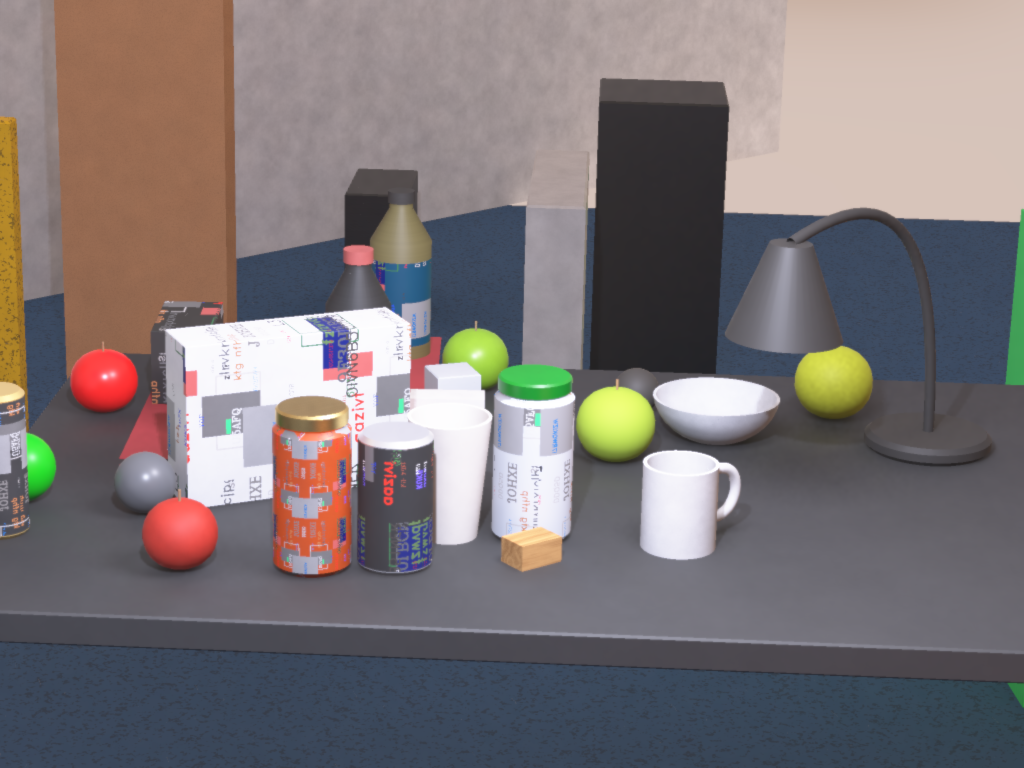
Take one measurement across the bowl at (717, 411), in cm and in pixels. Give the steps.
Physical size ≈ 11.8 cm
Edge pixels: (658, 411), (775, 411)
Size in the image = 775 − 658 = 117 px
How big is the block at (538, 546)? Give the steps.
Physical size ≈ 5.5 cm
Edge pixels: (501, 556), (561, 541)
Size in the image = √((561 − 501)² + (556 − 541)²) = 62 px
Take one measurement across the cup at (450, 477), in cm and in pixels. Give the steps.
Physical size ≈ 12.9 cm
Edge pixels: (450, 403), (450, 544)
Size in the image = 544 − 403 = 141 px
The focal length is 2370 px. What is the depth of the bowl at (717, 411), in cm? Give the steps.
Distance from the camera = focal length × physical size / size in the image = 2370 × 11.8 / 117 = 239.0 cm
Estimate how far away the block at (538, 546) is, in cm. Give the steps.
Distance from the camera = focal length × physical size / size in the image = 2370 × 5.5 / 62 = 210.2 cm
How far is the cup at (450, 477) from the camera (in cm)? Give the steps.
Distance from the camera = focal length × physical size / size in the image = 2370 × 12.9 / 141 = 216.8 cm
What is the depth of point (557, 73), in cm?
707.4
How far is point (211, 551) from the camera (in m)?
2.055
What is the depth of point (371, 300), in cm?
237.5
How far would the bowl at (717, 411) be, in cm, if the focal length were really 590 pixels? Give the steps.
Distance from the camera = focal length × physical size / size in the image = 590 × 11.8 / 117 = 59.5 cm
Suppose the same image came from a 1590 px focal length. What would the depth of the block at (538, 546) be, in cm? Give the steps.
Distance from the camera = focal length × physical size / size in the image = 1590 × 5.5 / 62 = 141.0 cm
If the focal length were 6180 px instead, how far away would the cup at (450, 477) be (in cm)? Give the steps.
Distance from the camera = focal length × physical size / size in the image = 6180 × 12.9 / 141 = 565.4 cm
